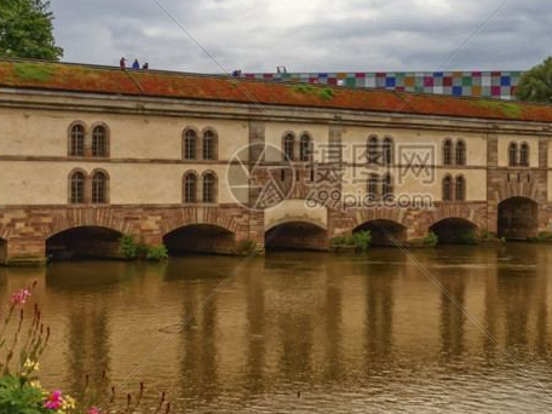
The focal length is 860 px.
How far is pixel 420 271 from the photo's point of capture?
111ft

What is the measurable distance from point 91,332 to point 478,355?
9132mm

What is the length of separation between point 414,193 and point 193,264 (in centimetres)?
1353

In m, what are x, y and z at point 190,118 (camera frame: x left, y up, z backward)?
(3.69, 3.87, -37.42)

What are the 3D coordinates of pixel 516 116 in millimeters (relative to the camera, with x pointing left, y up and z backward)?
(-13989, 5244, -49057)

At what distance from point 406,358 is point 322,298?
28.8 ft

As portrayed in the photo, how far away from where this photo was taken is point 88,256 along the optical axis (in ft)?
125

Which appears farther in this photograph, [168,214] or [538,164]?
[538,164]

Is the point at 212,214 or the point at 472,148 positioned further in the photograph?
the point at 472,148

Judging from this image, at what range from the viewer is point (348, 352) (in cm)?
1875

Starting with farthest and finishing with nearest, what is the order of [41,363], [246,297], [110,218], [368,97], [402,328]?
[368,97] > [110,218] > [246,297] > [402,328] > [41,363]

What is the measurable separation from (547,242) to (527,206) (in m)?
2.41

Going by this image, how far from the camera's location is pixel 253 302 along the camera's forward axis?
85.0 ft

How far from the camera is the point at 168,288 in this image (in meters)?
28.7

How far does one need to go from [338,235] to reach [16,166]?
1547 cm

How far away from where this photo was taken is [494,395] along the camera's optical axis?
49.4 feet

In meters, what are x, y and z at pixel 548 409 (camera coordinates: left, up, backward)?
(-4.52, -3.36, -14.06)

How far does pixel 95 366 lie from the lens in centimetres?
1713

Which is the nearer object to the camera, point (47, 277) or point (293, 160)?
point (47, 277)

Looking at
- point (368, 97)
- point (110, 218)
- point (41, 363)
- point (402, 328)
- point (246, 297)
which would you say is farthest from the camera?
point (368, 97)

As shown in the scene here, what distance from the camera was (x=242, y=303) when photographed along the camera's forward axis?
25.7m

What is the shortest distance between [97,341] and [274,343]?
3.97 meters

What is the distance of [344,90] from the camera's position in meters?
44.1
